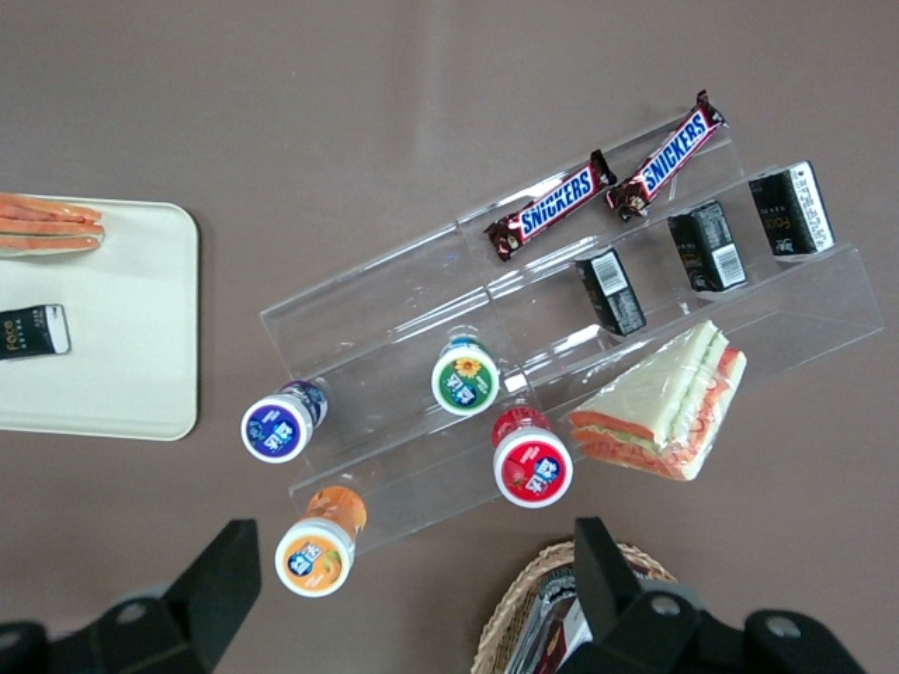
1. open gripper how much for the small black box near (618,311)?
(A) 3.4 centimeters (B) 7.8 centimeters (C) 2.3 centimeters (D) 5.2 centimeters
(A) 3.4 centimeters
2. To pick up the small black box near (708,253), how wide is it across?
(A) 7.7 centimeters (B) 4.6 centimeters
(B) 4.6 centimeters
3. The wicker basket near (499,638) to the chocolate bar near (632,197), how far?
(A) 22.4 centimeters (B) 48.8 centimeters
(B) 48.8 centimeters
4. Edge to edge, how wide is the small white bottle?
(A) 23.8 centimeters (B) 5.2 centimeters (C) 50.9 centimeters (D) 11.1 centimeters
(B) 5.2 centimeters
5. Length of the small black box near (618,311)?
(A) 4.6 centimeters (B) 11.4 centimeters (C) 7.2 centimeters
(C) 7.2 centimeters
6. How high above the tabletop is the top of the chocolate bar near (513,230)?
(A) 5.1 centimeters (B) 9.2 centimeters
(A) 5.1 centimeters
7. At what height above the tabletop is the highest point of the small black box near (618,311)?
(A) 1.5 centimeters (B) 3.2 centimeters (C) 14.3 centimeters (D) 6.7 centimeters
(C) 14.3 centimeters
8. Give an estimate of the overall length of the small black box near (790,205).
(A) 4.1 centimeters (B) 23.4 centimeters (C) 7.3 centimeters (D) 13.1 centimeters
(C) 7.3 centimeters
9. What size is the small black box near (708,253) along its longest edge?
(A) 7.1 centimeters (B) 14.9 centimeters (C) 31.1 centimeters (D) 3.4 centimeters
(A) 7.1 centimeters
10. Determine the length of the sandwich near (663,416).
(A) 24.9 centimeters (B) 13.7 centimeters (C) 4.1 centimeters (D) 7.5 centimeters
(B) 13.7 centimeters
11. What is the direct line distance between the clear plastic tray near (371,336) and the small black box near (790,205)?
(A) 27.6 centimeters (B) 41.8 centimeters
(B) 41.8 centimeters
